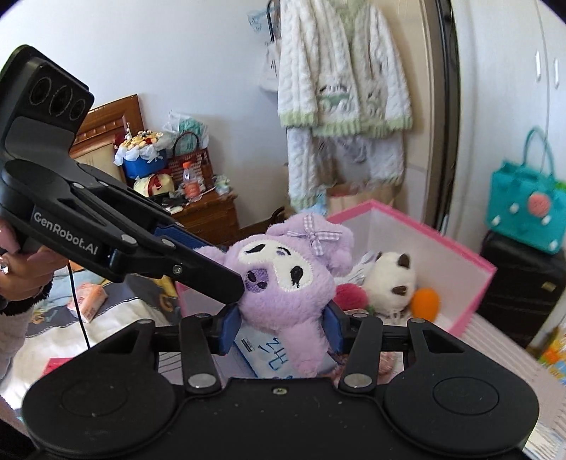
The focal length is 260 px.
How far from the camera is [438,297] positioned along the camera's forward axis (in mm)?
288

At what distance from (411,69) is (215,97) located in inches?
38.23

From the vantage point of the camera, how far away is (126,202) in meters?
0.160

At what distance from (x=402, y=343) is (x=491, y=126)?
3.236 ft

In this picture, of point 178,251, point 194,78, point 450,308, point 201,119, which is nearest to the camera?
point 178,251

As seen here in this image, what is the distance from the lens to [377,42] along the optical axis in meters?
0.751

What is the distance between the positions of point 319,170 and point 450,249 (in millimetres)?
837

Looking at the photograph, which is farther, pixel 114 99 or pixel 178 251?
pixel 114 99

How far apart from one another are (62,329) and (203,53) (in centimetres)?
136.8

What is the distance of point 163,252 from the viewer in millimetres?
112

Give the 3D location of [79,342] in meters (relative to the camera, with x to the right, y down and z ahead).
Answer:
(-0.599, 0.291, 0.584)

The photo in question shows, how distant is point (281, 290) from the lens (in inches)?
5.13

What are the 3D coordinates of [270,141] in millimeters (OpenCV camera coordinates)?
(-46, -610, 1462)

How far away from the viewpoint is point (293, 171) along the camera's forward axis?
998 mm

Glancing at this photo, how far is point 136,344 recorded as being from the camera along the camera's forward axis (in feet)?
0.233

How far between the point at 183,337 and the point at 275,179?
1.572 meters

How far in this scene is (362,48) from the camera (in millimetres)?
760

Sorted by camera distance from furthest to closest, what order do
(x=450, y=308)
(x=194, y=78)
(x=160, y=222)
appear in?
1. (x=194, y=78)
2. (x=450, y=308)
3. (x=160, y=222)

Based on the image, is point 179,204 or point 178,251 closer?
point 178,251

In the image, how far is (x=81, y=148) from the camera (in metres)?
0.963

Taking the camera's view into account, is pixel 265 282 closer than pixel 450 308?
Yes

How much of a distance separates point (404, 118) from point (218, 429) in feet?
3.706

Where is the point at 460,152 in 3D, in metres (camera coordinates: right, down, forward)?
(0.686, -0.350, 0.779)
